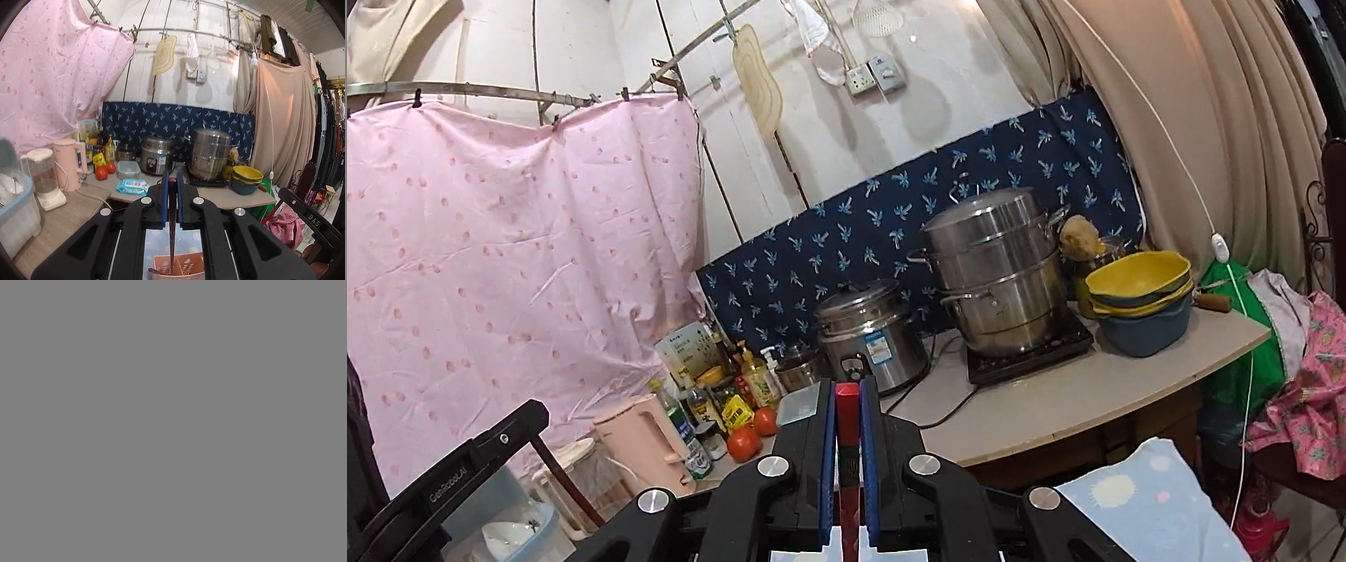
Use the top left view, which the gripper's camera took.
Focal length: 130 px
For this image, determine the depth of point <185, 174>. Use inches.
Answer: 39.5 inches.
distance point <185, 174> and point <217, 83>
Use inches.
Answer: 36.3 inches.
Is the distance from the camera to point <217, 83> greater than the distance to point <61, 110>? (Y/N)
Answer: Y.
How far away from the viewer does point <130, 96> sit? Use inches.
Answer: 47.0 inches.
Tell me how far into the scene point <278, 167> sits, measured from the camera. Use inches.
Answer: 40.9 inches.
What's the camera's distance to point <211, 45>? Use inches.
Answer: 43.8 inches.
